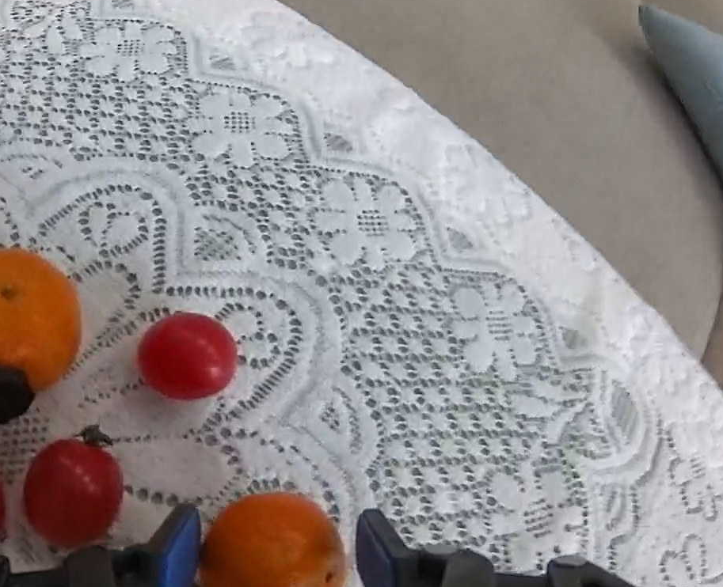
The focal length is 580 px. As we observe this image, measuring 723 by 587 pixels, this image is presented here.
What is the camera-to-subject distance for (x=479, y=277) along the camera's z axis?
0.285 metres

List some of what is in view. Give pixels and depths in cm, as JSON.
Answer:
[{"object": "smaller orange", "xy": [272, 566], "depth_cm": 13.6}]

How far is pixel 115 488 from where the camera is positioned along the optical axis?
15.3 centimetres

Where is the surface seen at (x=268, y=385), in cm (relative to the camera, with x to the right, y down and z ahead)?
(-3.3, 3.3, 21.1)

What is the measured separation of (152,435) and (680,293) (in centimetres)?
38.1

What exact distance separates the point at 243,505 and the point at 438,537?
0.097 meters

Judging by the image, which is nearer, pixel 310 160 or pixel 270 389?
pixel 270 389

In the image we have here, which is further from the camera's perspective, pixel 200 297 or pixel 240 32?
pixel 240 32

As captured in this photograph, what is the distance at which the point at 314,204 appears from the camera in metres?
0.265

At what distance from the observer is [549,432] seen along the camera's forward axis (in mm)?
256

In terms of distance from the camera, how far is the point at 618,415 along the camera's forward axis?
27.9cm

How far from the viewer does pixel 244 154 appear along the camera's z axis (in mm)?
264

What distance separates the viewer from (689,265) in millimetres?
418

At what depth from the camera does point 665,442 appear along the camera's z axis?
28.8 cm

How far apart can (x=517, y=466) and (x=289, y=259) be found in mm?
129

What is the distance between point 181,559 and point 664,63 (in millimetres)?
585

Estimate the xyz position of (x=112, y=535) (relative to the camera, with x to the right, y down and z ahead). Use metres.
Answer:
(-0.077, 0.074, 0.162)

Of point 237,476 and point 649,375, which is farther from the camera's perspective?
point 649,375
